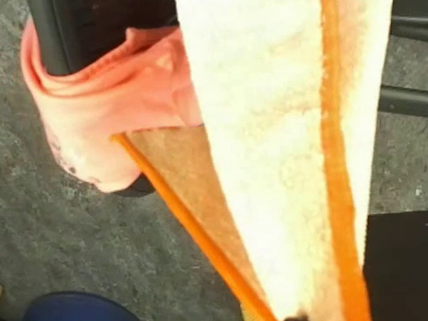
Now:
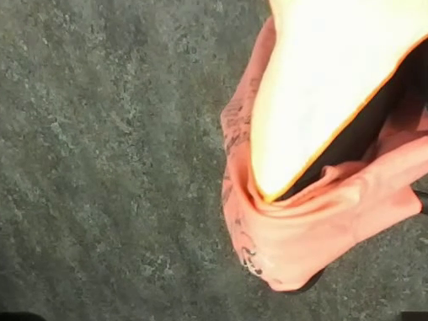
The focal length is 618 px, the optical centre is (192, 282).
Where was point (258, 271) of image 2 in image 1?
[73, 170]
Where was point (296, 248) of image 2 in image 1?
[103, 135]
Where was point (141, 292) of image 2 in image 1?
[67, 217]
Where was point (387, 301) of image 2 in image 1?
hidden
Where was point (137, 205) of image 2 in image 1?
hidden
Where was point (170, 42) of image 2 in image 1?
out of view
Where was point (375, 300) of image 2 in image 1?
hidden
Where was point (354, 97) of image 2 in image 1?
out of view
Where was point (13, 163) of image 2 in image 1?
out of view
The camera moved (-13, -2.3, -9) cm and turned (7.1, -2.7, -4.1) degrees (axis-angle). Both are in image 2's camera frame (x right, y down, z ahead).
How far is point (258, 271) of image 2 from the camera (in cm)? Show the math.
In image 1: (73, 170)
Lens distortion: small
Without the rotation = (73, 170) rotated by (-7.1, 2.7, 4.1) degrees = (110, 241)
Parallax in x = 110 − 258 = -148 px
Pixels from centre = 110 − 192 = -82 px
Depth = (focal length × move right − pixels from centre × move ahead) ÷ parallax = (618 × (-13) − (-82) × (-9)) ÷ (-148) = (-8034 − 738) ÷ (-148) = -8772 ÷ (-148) = 59.3 cm
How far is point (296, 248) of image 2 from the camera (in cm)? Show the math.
In image 1: (103, 135)
Lens distortion: small
Without the rotation = (103, 135) rotated by (-7.1, 2.7, 4.1) degrees = (142, 210)
Parallax in x = 142 − 296 = -154 px
Pixels from centre = 142 − 192 = -50 px
Depth = (focal length × move right − pixels from centre × move ahead) ÷ parallax = (618 × (-13) − (-50) × (-9)) ÷ (-154) = (-8034 − 450) ÷ (-154) = -8484 ÷ (-154) = 55.1 cm
